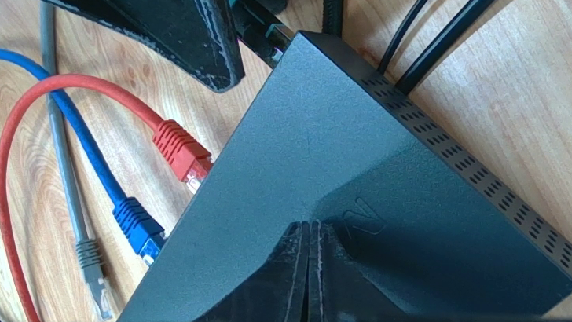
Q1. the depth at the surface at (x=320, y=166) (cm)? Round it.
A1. Approx. 15 cm.

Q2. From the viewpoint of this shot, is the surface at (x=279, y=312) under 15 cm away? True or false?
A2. True.

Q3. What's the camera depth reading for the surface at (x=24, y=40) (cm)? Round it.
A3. Approx. 29 cm.

